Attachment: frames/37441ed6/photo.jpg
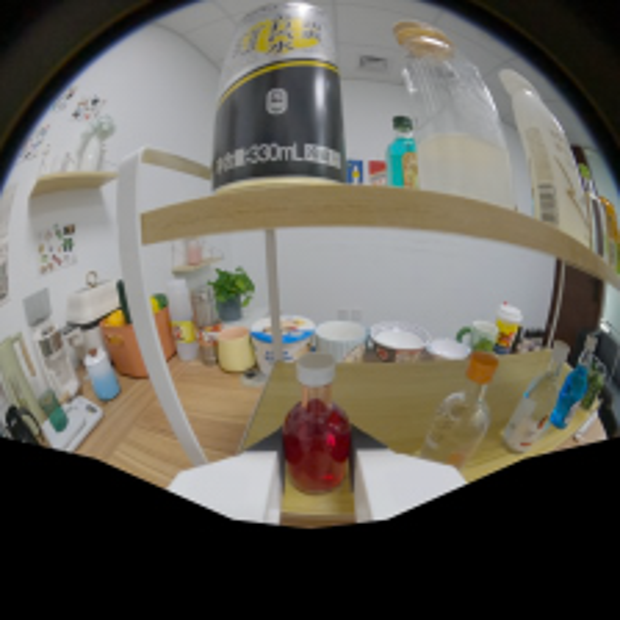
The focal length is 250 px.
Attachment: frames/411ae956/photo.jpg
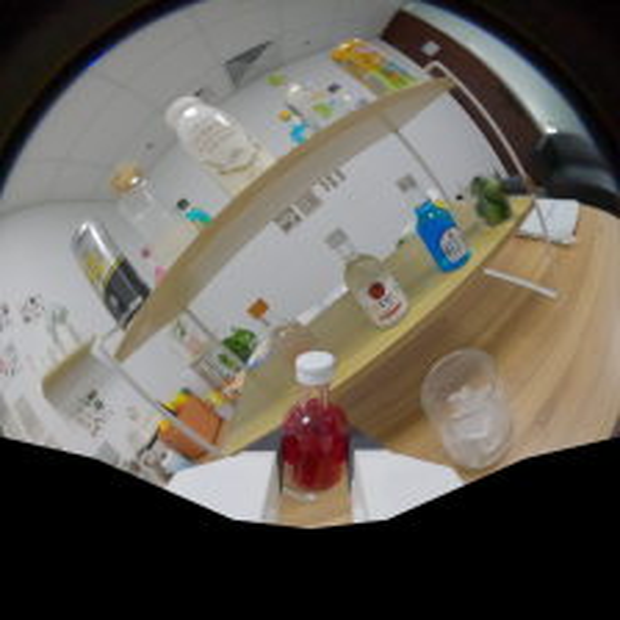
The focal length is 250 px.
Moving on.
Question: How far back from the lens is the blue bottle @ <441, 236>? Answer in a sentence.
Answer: Looking through the camera, the blue bottle @ <441, 236> is about 18.6 centimetres away.

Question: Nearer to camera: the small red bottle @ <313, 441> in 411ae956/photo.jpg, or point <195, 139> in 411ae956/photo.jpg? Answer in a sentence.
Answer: Looking at the small red bottle @ <313, 441> in 411ae956/photo.jpg and point <195, 139> in 411ae956/photo.jpg, the camera sits closer to the small red bottle @ <313, 441> in 411ae956/photo.jpg.

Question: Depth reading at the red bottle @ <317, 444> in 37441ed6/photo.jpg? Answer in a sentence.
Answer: Measured from the camera, the red bottle @ <317, 444> in 37441ed6/photo.jpg is 10.5 centimetres away.

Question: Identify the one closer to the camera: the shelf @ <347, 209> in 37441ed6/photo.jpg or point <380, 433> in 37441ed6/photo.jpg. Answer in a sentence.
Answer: Comparing the shelf @ <347, 209> in 37441ed6/photo.jpg and point <380, 433> in 37441ed6/photo.jpg, the smaller distance from the camera belongs to the shelf @ <347, 209> in 37441ed6/photo.jpg.

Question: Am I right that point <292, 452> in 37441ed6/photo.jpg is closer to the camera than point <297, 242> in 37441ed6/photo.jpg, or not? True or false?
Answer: true

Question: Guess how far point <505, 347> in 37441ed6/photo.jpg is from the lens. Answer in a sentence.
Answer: Measured from the camera, point <505, 347> in 37441ed6/photo.jpg is 51.4 centimetres away.

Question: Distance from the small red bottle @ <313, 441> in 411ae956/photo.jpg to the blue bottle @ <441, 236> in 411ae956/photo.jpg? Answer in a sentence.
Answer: A straight line from the blue bottle @ <441, 236> in 411ae956/photo.jpg to the small red bottle @ <313, 441> in 411ae956/photo.jpg would be 19.2 centimetres long.

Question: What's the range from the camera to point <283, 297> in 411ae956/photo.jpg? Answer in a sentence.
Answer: From the lens, point <283, 297> in 411ae956/photo.jpg is about 204.6 centimetres away.

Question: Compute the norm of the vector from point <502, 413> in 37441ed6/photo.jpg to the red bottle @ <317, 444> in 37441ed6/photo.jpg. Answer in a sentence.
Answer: The distance from point <502, 413> in 37441ed6/photo.jpg to the red bottle @ <317, 444> in 37441ed6/photo.jpg is 20.5 centimetres.

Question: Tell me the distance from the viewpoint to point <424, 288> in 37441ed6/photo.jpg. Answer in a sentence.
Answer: Point <424, 288> in 37441ed6/photo.jpg appears at a camera distance of 185.1 centimetres.

